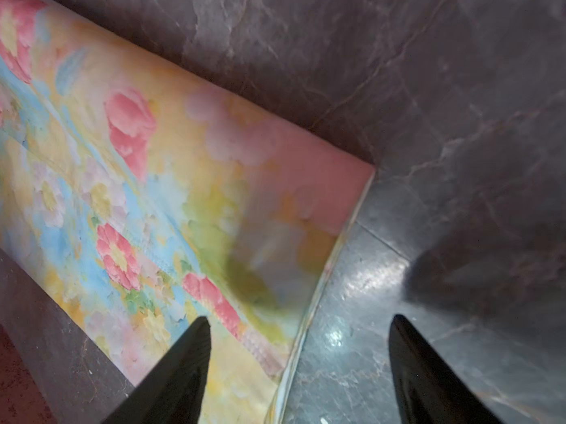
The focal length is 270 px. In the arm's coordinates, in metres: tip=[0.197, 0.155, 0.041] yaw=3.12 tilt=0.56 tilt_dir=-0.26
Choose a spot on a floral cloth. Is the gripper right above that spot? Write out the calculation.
Floral cloth: at (168, 205)
Where the gripper would land: (293, 330)
Gap right in the image ≈ -0.054 m
Gap up in the image ≈ 0.033 m
Image right, in the arm's axes = (cos(yaw), sin(yaw)) = (cos(3.12), sin(3.12)) = (-1.000, 0.022)
Image up, in the arm's axes = (-sin(yaw), cos(yaw)) = (-0.022, -1.000)
Move = gap right × image right + gap up × image up = -0.054 × (-1.000, 0.022) + 0.033 × (-0.022, -1.000) = (0.053, -0.034) m
Target = tip + move = (0.197, 0.155) + (0.053, -0.034) = (0.250, 0.121) m
Length of the move = √(0.053² + (-0.034)²) = 0.063 m
Lined up (within 0.02 m)? 0.063 ≥ 0.02, so no
